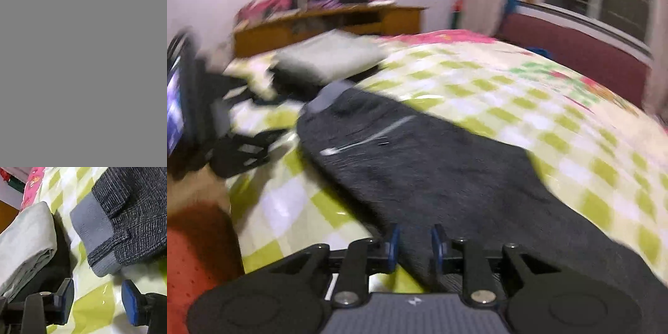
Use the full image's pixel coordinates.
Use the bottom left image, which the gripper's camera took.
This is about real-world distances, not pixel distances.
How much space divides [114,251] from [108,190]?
0.270 feet

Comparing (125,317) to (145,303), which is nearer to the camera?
(145,303)

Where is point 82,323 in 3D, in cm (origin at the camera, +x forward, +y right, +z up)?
(21.4, -0.2, -7.6)

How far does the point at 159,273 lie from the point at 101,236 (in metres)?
0.07

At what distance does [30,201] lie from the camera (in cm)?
94.0

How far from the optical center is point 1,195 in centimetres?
224.9

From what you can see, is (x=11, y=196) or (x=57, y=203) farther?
(x=11, y=196)

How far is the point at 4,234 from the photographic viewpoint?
455mm

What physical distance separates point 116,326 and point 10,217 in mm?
1514

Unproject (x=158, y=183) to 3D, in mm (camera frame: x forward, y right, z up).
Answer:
(190, 72, 64)

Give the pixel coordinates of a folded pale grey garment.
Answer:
(19, 247)

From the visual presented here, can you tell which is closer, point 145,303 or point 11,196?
point 145,303

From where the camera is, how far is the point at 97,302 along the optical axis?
0.690 ft

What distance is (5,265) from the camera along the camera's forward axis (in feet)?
1.16

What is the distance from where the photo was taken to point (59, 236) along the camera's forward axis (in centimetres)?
36.5

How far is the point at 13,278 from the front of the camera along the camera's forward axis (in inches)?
11.95

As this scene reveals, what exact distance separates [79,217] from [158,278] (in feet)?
0.39

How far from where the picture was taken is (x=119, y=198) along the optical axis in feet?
0.70
